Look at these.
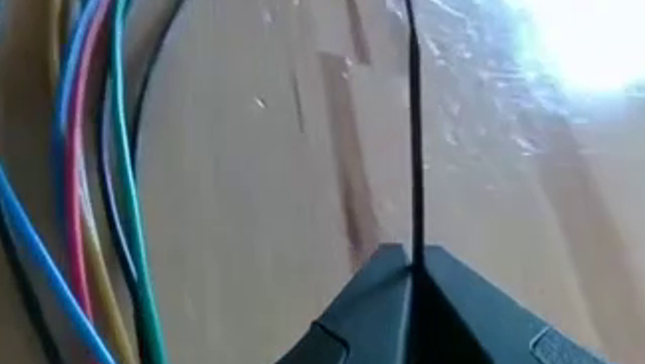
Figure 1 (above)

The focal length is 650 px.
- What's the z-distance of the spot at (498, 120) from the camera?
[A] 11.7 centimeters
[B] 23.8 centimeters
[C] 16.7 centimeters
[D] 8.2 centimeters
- [B] 23.8 centimeters
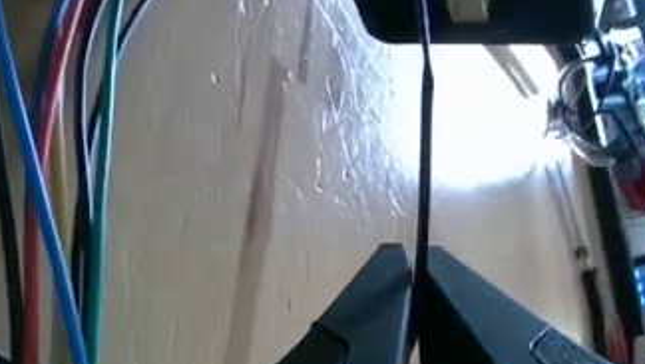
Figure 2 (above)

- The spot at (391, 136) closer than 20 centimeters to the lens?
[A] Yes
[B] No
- [B] No
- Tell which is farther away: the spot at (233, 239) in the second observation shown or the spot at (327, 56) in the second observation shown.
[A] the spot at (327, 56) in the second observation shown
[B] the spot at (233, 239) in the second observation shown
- [A] the spot at (327, 56) in the second observation shown
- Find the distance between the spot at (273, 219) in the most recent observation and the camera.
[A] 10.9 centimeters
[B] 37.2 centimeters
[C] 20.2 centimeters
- [C] 20.2 centimeters
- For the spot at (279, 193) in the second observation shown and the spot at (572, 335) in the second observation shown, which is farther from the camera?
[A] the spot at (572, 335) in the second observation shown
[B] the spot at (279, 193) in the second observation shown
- [A] the spot at (572, 335) in the second observation shown
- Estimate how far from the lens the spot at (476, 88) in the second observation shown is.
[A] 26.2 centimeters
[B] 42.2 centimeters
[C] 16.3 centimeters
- [B] 42.2 centimeters
